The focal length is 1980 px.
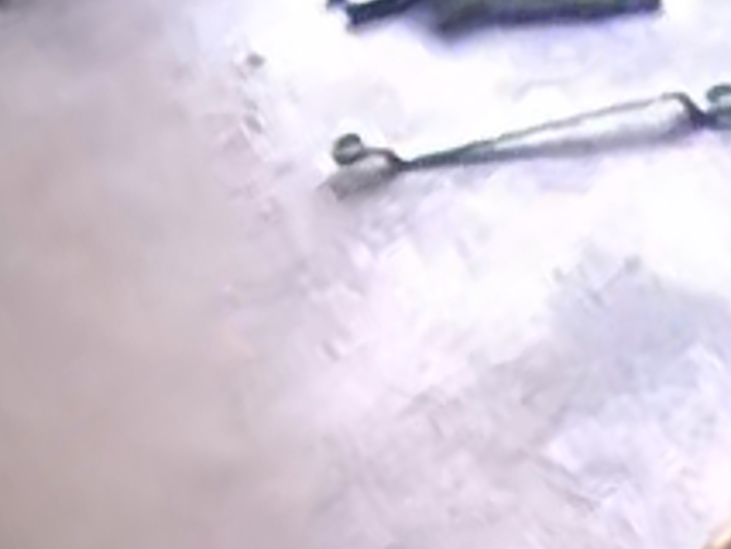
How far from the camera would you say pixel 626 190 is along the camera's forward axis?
91.9cm

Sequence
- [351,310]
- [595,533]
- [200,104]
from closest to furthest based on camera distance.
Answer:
1. [595,533]
2. [351,310]
3. [200,104]

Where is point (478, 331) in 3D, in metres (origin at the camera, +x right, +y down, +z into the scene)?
(0.048, 0.024, 0.847)

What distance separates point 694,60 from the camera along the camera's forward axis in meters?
0.992

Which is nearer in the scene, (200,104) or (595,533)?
(595,533)

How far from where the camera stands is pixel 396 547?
0.751 meters

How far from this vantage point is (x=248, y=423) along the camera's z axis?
80.7 centimetres

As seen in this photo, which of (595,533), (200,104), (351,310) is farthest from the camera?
(200,104)

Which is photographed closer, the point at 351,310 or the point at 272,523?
the point at 272,523

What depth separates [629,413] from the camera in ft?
2.645

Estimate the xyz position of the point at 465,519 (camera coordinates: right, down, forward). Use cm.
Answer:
(3.8, 9.5, 76.3)

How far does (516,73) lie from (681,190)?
0.115 m

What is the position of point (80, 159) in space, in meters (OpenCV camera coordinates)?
(-0.139, -0.056, 0.966)

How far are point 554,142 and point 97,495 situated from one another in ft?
0.987

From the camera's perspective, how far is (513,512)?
2.507 feet

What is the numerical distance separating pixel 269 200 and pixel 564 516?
9.53 inches

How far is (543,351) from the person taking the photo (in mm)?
836

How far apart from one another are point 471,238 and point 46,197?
20.5cm

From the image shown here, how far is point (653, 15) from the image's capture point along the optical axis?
1.023 metres

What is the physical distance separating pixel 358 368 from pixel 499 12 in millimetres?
268

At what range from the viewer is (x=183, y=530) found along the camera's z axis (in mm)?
757

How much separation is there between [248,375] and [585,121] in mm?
233
